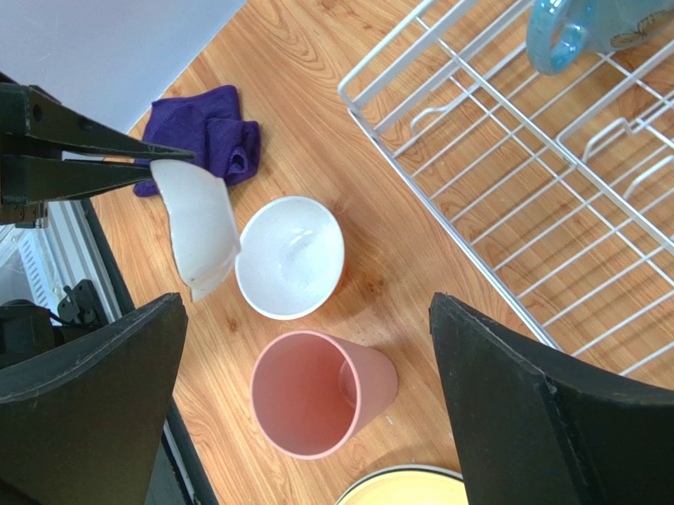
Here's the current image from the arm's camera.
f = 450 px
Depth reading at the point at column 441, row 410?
39.7 cm
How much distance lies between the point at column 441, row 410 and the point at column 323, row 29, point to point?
43.1 cm
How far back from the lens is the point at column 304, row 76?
52.5 cm
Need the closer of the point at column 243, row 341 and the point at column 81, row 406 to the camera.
The point at column 81, row 406
